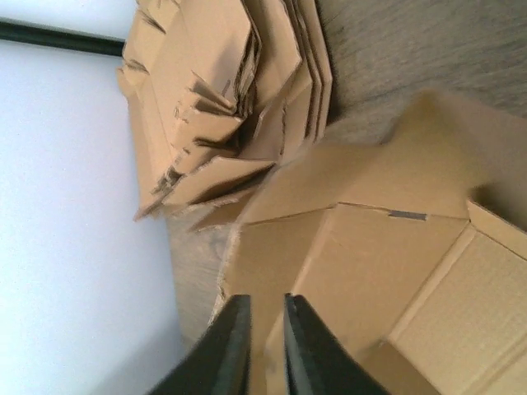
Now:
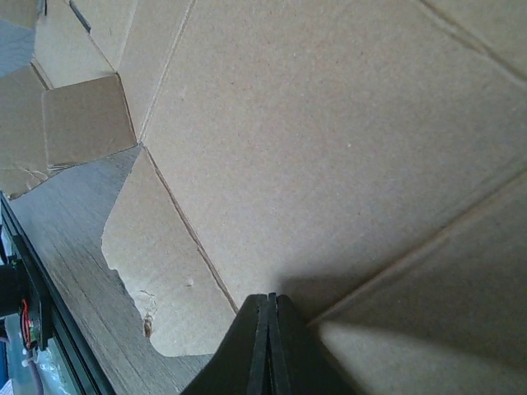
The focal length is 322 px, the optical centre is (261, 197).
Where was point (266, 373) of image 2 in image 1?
on the gripper
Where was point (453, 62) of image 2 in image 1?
out of view
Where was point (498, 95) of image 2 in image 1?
out of view
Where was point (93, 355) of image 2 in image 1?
out of view
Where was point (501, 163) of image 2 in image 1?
out of view
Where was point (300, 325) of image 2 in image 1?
on the gripper
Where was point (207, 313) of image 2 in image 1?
out of view
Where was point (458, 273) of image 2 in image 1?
out of view
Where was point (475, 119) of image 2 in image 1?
out of view
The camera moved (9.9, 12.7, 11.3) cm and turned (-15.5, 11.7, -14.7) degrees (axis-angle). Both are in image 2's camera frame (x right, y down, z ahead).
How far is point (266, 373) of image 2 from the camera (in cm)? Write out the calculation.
Same point in image 1: it moves with the camera, so can't triangulate
Depth ≈ 6.3 cm
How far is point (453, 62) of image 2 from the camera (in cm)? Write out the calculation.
Same point in image 1: out of view, so can't triangulate
Depth ≈ 6.1 cm
